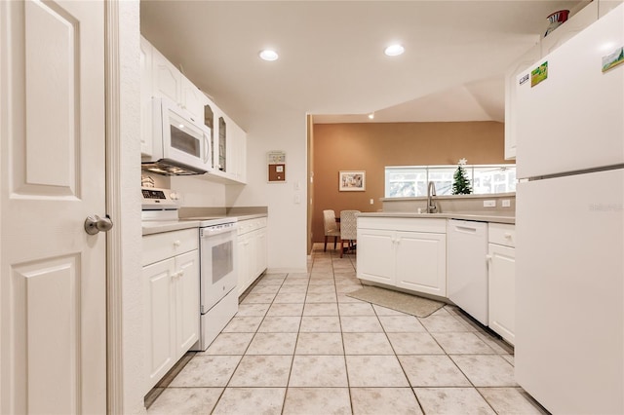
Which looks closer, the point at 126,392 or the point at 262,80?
the point at 126,392

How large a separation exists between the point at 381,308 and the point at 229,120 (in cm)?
266

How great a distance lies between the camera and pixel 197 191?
285 cm

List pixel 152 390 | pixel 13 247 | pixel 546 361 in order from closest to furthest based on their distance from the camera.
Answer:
pixel 13 247 → pixel 546 361 → pixel 152 390

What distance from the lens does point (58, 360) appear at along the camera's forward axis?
769mm

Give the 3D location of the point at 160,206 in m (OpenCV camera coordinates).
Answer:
(-1.00, -0.01, 1.69)

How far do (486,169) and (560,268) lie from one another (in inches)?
249

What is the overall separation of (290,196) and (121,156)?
8.89 ft

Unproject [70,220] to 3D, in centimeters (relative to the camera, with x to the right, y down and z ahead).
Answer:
(-76, 4, 81)

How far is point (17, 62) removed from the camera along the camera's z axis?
0.68 m

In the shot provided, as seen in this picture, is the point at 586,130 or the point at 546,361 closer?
the point at 586,130

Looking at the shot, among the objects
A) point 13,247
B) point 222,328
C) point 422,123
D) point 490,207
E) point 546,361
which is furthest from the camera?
point 422,123

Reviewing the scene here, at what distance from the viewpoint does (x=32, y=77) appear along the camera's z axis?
0.71 meters

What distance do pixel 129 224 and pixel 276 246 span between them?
8.92 ft

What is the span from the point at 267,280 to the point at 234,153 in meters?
1.69

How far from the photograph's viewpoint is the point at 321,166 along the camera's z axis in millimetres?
6375

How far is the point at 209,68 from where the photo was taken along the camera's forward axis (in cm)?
253

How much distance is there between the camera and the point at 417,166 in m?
6.34

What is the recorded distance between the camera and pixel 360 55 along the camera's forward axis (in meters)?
2.31

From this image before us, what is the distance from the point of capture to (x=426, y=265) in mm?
2535

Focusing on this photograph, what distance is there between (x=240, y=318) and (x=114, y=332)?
1.31 meters

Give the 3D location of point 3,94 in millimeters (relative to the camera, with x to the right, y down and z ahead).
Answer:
(-779, -284, 649)

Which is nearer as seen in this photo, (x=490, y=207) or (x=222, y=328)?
(x=222, y=328)
